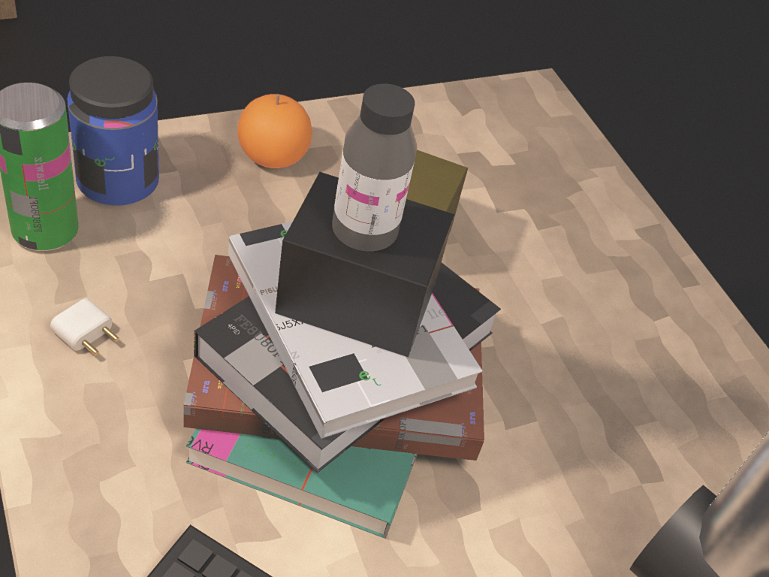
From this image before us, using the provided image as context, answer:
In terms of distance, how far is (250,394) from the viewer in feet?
2.247

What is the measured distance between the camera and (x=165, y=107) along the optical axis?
2.123 meters

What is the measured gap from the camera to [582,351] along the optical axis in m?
0.834

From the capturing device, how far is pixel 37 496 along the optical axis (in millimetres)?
679

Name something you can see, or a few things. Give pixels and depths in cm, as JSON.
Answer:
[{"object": "box", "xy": [360, 279], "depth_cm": 63.9}, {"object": "bottle", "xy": [375, 170], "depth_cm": 58.8}]

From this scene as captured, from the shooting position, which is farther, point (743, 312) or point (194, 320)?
point (743, 312)

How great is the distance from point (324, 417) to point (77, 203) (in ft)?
1.153

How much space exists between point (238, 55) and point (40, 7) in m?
0.461

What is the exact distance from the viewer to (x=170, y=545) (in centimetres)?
66.9

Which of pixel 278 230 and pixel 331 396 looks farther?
pixel 278 230

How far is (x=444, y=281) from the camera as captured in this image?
0.757m

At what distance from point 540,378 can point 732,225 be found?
4.846ft

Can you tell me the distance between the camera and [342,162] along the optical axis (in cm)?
60.7

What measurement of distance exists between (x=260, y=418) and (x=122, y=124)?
273 millimetres

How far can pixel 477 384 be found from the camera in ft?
2.410

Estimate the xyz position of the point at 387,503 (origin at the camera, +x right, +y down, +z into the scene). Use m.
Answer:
(0.002, 0.146, 0.688)

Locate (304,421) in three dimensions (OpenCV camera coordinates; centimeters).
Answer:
(-5.2, 8.6, 65.7)

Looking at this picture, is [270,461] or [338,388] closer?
[338,388]
